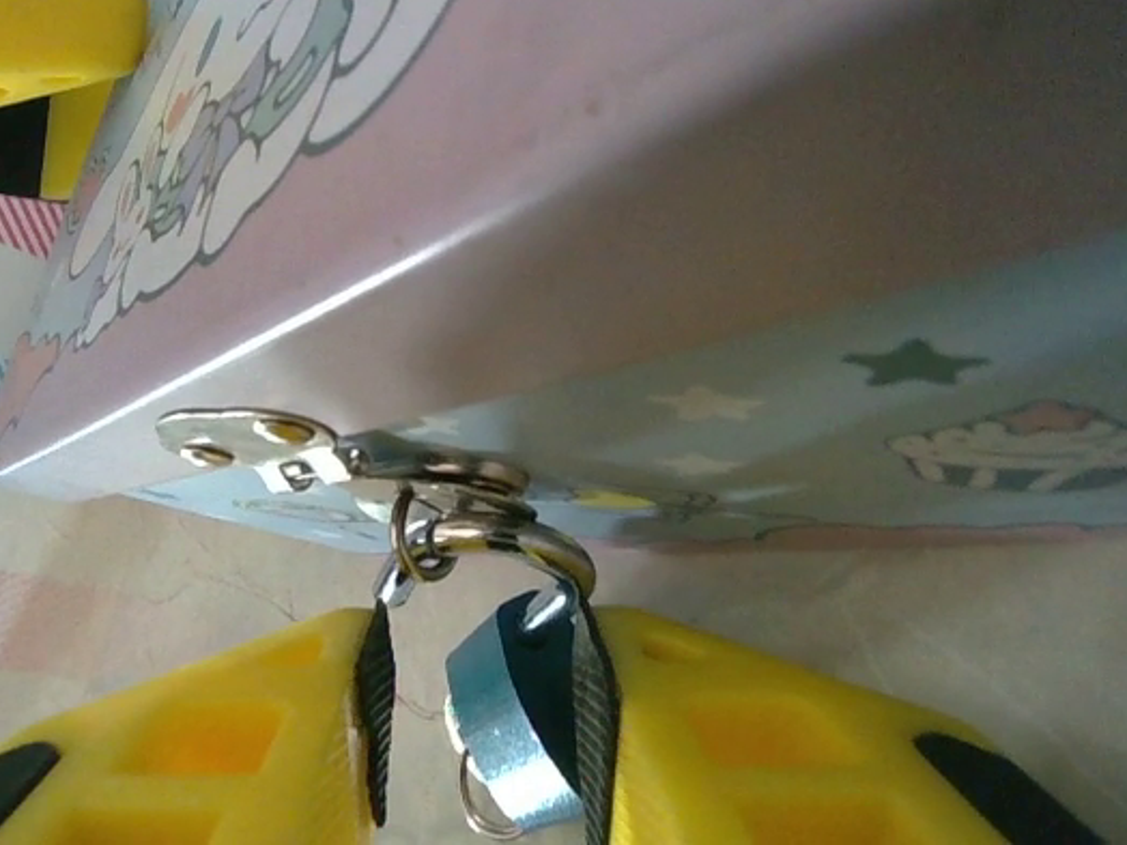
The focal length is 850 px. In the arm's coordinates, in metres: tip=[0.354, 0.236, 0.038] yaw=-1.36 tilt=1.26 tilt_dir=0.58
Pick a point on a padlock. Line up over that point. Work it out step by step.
Padlock: pixel (517, 727)
Spot straight below the gripper: (538, 663)
Offset right in the image ~ -0.005 m
Offset up in the image ~ -0.006 m
Image right, in the arm's axes = (cos(yaw), sin(yaw)) = (cos(-1.36), sin(-1.36)) = (0.209, -0.978)
Image up, in the arm's axes = (-sin(yaw), cos(yaw)) = (0.978, 0.209)
Move = offset right * image right + offset up * image up = -0.005 * (0.209, -0.978) + (-0.006) * (0.978, 0.209) = (-0.007, 0.004) m
Target = tip + move = (0.354, 0.236) + (-0.007, 0.004) = (0.347, 0.240) m
Length of the move = sqrt((-0.007)**2 + 0.004**2) = 0.008 m
Lined up to begin with (within 0.02 m)? 0.008 < 0.02, so yes
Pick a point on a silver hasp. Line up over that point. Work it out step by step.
Silver hasp: pixel (338, 450)
Spot straight below the gripper: (538, 663)
Offset right in the image ~ 0.013 m, after correcting for the viewing angle (in raw pixels, the point is left of the landing spot)
Offset up in the image ~ 0.009 m
Image right, in the arm's axes = (cos(yaw), sin(yaw)) = (cos(-1.36), sin(-1.36)) = (0.209, -0.978)
Image up, in the arm's axes = (-sin(yaw), cos(yaw)) = (0.978, 0.209)
Move = offset right * image right + offset up * image up = 0.013 * (0.209, -0.978) + 0.009 * (0.978, 0.209) = (0.012, -0.011) m
Target = tip + move = (0.354, 0.236) + (0.012, -0.011) = (0.366, 0.225) m
Length of the move = sqrt(0.012**2 + (-0.011)**2) = 0.016 m
Lined up to begin with (within 0.02 m)? 0.016 < 0.02, so yes
